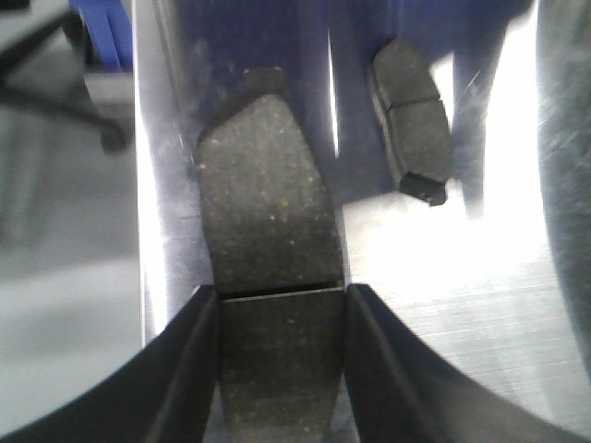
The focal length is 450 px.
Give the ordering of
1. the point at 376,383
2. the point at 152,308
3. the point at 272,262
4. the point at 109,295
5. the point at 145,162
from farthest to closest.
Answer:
1. the point at 109,295
2. the point at 145,162
3. the point at 152,308
4. the point at 272,262
5. the point at 376,383

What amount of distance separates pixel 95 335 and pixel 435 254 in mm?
914

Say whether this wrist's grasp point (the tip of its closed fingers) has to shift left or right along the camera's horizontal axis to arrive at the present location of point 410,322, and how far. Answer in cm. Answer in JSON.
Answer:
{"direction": "right", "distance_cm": 6.6}

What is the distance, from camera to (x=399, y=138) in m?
0.27

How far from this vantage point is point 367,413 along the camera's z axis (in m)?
0.10

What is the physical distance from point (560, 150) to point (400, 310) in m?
0.14

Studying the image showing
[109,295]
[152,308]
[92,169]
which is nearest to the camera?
[152,308]

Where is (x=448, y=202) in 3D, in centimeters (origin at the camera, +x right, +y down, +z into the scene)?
(9.7, 0.1, 26.7)

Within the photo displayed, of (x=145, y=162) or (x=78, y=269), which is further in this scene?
(x=78, y=269)

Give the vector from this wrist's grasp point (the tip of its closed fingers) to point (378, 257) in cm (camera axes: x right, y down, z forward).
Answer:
(5.2, 0.1, 13.0)

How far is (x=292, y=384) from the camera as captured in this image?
0.12 m

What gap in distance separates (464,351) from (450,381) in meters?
0.17

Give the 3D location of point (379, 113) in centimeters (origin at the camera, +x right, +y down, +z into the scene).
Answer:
(6.2, -5.6, 28.8)

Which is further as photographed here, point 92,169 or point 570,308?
point 92,169

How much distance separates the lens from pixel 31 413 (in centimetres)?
91.9

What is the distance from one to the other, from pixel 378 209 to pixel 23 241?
3.403 ft

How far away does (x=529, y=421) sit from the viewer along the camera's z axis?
6.4 centimetres

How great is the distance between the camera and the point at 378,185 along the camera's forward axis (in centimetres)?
27.0

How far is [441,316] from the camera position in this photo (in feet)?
0.79

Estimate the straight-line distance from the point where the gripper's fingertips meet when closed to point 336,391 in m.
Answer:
0.03

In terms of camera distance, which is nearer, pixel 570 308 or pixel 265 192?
pixel 265 192

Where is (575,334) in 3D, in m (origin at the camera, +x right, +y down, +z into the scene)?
(0.153, 0.069, 0.238)

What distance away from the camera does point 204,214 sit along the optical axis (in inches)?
4.41

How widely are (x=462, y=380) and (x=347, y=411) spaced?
0.08m

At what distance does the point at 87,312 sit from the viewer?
1.00 m

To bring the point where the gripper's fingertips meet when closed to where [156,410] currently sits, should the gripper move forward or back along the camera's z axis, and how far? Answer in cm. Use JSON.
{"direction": "back", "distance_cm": 5.4}
